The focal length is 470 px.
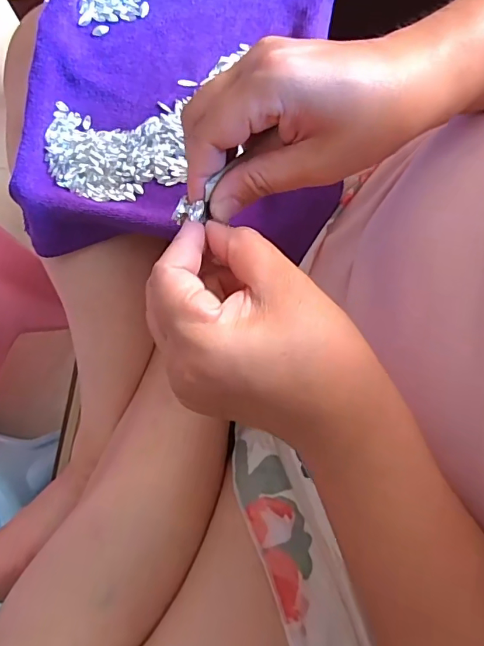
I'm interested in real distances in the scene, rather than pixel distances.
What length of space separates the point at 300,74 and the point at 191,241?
0.089 metres

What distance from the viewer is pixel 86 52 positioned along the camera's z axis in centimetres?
28.8

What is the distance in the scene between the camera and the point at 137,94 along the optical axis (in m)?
0.300

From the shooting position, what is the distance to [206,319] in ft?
0.606

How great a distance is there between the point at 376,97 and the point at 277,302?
0.098 metres

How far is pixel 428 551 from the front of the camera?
211 mm

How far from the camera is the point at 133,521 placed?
0.335m

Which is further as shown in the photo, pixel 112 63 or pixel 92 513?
pixel 92 513

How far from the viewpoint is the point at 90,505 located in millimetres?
332

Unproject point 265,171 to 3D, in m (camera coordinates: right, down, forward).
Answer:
(0.011, -0.075, 0.213)

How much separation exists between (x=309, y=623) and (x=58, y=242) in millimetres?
283

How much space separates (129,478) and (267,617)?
116 millimetres

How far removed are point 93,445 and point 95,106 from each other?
11.39 inches

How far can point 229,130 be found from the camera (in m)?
0.196

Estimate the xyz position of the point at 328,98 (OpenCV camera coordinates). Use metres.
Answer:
(0.037, -0.097, 0.185)

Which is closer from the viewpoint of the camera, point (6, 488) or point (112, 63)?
point (112, 63)

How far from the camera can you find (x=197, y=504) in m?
0.350

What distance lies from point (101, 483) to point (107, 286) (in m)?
0.139

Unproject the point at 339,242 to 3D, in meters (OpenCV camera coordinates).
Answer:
(0.064, -0.060, 0.316)

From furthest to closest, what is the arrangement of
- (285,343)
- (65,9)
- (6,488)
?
(6,488)
(65,9)
(285,343)

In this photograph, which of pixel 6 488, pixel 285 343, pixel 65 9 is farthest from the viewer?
pixel 6 488

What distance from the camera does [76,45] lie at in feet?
0.933

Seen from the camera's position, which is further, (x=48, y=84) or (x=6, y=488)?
(x=6, y=488)
